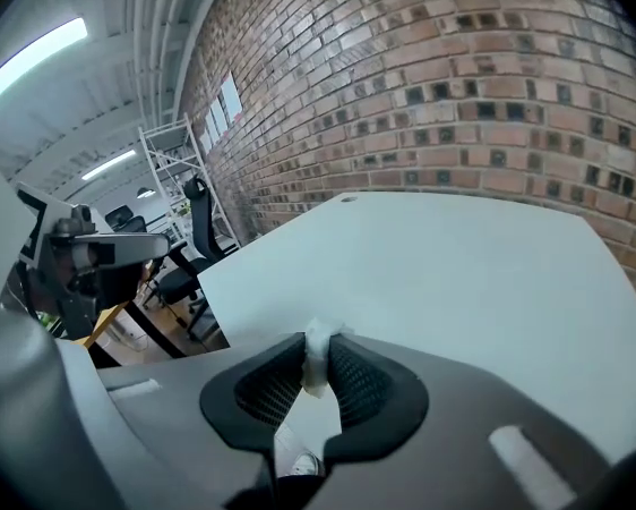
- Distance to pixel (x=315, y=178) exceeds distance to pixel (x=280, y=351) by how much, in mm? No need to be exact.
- 684 mm
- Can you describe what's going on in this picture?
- A black two-fingered gripper holds a small, pale, soft-looking item in front of a white tabletop beside a brick wall, with an office-like room in the background.
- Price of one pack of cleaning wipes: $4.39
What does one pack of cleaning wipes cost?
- One pack of cleaning wipes costs $4.39.
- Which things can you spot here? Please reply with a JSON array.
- ["black gripper fingers", "small pale item in the gripper", "white tabletop", "brick wall", "black office chair", "white metal frame", "ceiling lights", "windows"]
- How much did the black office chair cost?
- I can't tell the chair's price from the photo.
